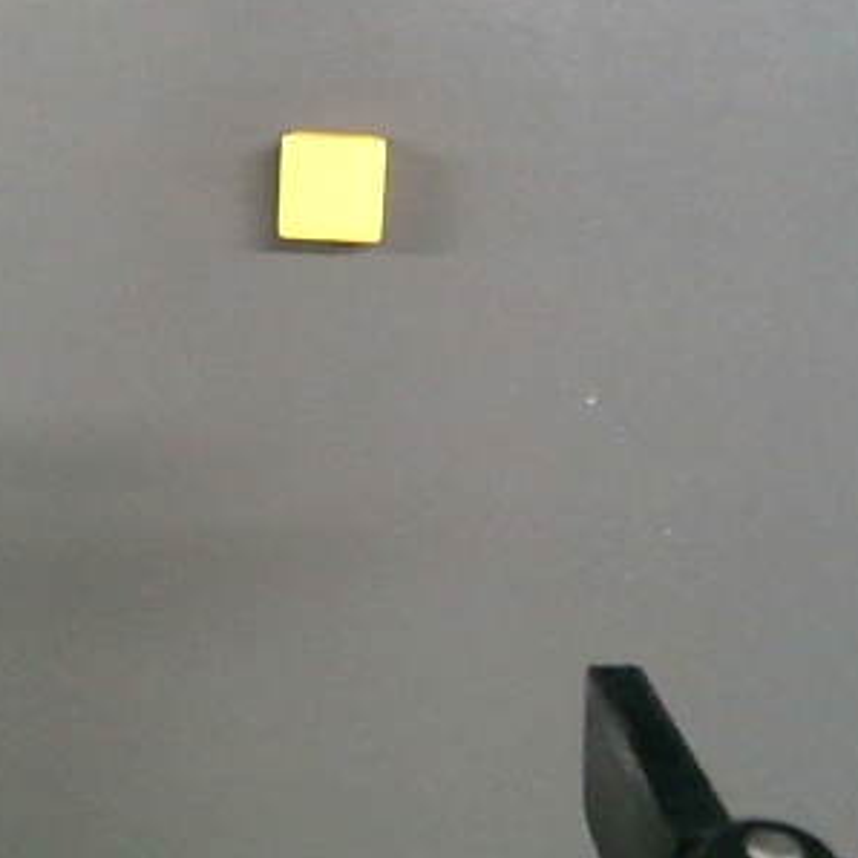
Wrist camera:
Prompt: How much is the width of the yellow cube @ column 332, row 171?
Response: About 5.0 cm.

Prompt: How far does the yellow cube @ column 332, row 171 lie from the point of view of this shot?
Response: I'd say 53.5 cm.

